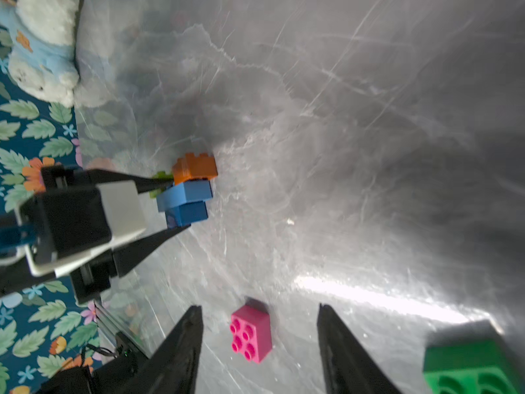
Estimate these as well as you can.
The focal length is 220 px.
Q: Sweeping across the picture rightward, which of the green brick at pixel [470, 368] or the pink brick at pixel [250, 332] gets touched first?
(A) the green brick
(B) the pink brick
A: (B) the pink brick
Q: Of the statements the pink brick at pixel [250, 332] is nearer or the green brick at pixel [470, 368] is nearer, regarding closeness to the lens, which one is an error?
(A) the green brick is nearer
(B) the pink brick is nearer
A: (B) the pink brick is nearer
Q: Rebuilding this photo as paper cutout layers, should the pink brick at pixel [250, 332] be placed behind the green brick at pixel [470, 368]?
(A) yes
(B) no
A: (A) yes
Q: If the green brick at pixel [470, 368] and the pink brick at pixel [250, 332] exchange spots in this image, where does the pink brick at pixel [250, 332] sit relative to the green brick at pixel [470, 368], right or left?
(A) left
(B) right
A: (B) right
